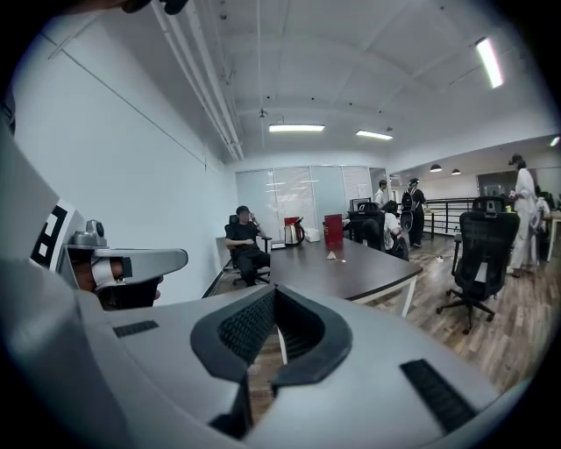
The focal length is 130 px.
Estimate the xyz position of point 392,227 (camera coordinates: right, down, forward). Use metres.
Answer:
(1.469, 0.091, 1.408)

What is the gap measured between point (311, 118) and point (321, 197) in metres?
2.264

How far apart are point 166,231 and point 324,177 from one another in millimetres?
4019

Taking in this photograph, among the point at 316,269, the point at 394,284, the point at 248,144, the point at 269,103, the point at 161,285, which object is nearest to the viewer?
the point at 394,284

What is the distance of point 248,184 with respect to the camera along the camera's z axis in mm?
3665

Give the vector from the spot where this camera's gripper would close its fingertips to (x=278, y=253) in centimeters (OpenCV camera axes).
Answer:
(0.1, 23.3, 100.6)

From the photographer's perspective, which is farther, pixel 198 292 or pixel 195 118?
pixel 195 118

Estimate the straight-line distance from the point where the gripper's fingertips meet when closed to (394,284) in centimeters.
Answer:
69.5

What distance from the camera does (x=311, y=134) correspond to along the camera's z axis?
3.667m

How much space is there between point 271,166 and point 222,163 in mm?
1384

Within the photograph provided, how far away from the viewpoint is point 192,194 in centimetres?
178.5

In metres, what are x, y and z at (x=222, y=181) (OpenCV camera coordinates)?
(-1.469, -1.000, 3.204)

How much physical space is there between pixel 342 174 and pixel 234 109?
11.547 ft

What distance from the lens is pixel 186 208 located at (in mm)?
1600

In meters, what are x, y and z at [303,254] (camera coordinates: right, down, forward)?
(0.196, 0.271, 1.021)

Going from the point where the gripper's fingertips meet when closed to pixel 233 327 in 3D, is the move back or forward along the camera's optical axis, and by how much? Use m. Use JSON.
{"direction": "back", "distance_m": 0.045}

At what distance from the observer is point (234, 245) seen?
183.0cm

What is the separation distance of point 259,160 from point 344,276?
376.8 cm

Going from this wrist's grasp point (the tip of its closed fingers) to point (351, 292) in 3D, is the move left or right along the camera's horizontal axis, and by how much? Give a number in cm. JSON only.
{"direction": "right", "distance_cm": 31.2}

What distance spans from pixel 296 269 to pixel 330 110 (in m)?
3.789

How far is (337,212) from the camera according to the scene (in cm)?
394.6

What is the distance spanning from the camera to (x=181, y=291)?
4.005 ft

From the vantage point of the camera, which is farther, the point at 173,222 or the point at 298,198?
the point at 298,198

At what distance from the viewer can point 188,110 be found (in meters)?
1.499

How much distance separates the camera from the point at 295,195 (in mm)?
3803

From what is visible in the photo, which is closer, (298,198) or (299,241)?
(299,241)

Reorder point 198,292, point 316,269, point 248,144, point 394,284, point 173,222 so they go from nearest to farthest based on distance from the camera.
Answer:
point 394,284 < point 316,269 < point 173,222 < point 198,292 < point 248,144
